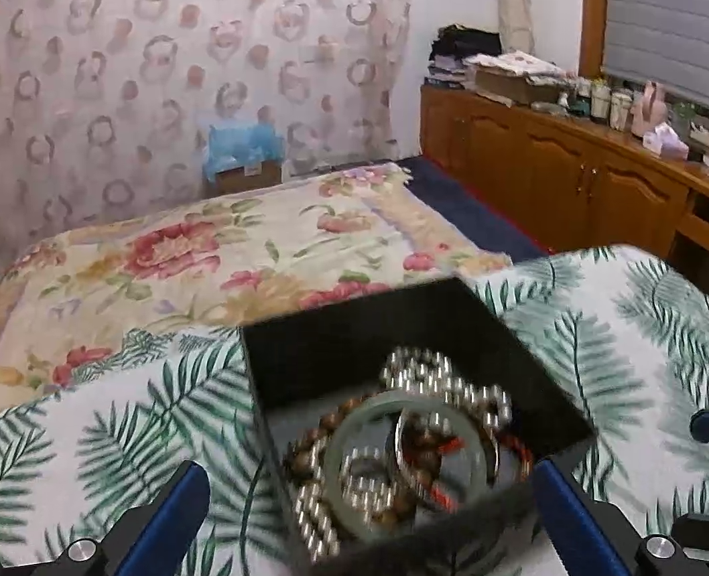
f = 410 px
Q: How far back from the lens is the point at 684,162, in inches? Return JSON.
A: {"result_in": 41.1}
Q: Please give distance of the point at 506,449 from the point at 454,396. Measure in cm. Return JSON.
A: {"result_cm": 4.2}
